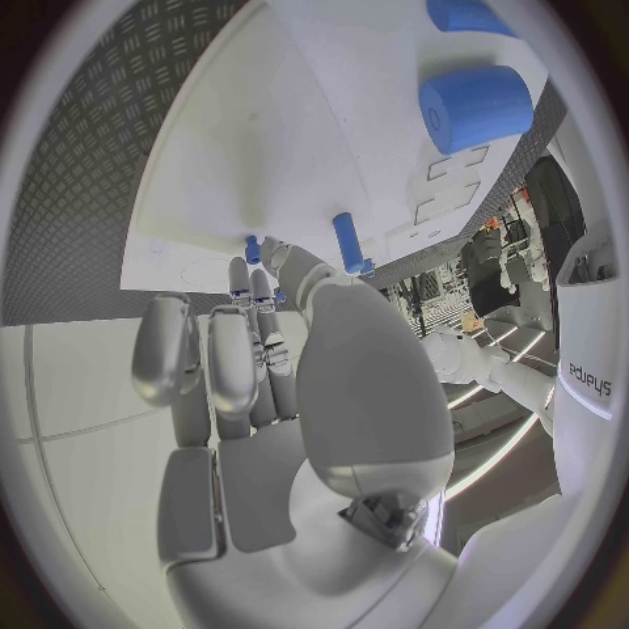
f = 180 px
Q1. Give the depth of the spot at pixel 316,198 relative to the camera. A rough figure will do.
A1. roughly 0.12 meters

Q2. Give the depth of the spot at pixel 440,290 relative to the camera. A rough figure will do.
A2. roughly 1.97 meters

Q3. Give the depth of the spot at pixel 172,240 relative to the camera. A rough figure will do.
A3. roughly 0.10 meters

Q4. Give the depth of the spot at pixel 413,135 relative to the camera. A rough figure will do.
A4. roughly 0.08 meters

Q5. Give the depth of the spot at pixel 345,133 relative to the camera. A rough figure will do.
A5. roughly 0.08 meters

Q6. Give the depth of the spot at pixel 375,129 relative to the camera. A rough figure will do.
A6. roughly 0.07 meters

